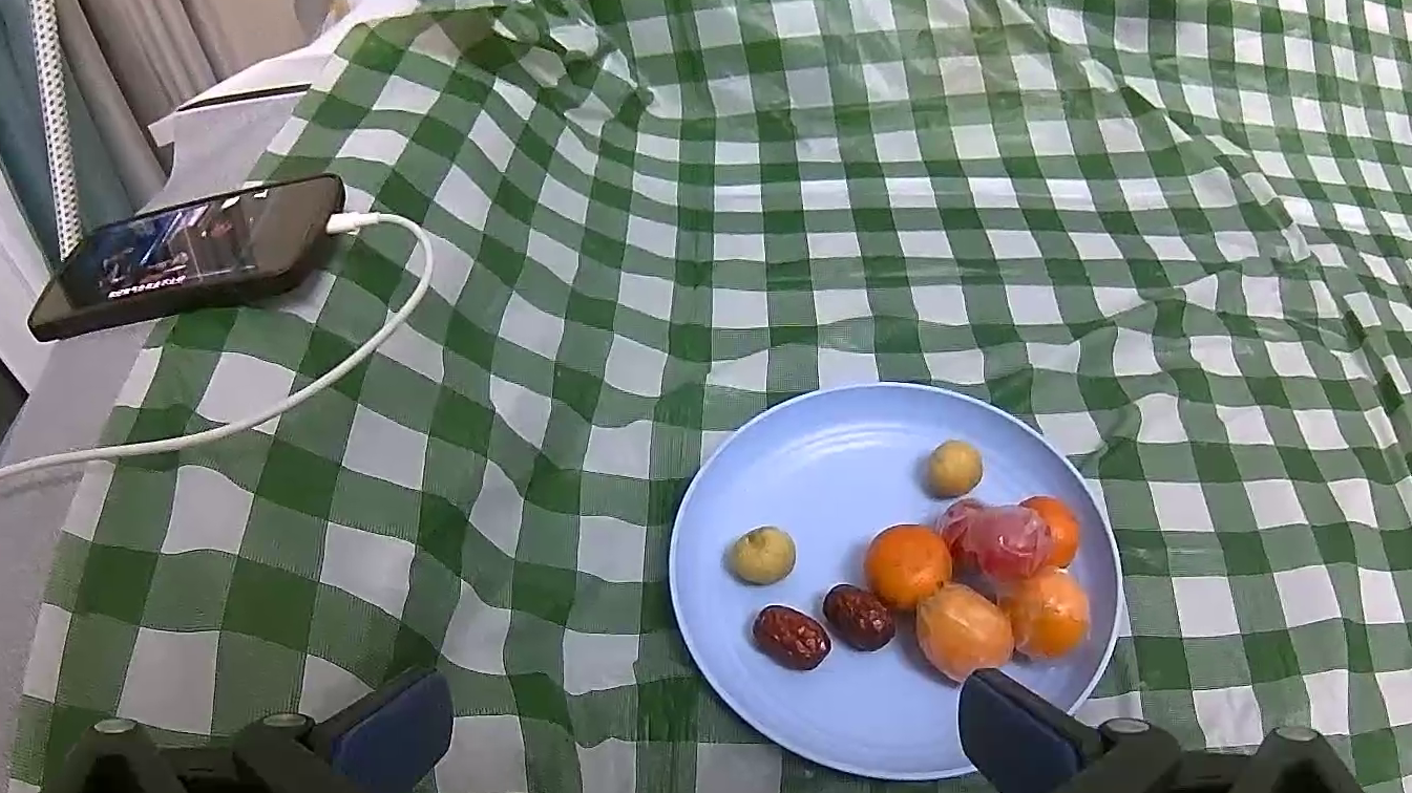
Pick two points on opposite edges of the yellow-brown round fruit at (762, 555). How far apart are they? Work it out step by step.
Physical size ~ 2.8 cm
Endpoints: (733, 571), (792, 541)
Size in pixels = sqrt((792 - 733)**2 + (571 - 541)**2) = 66 px
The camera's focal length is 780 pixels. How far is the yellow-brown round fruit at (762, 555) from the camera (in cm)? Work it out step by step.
Distance = focal length * physical size / size in pixels = 780 * 2.8 / 66 = 33.1 cm
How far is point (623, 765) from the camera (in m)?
0.29
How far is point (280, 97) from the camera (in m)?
0.36
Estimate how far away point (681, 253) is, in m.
0.49
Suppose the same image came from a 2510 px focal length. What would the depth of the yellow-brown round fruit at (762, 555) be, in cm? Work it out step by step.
Distance = focal length * physical size / size in pixels = 2510 * 2.8 / 66 = 106.5 cm
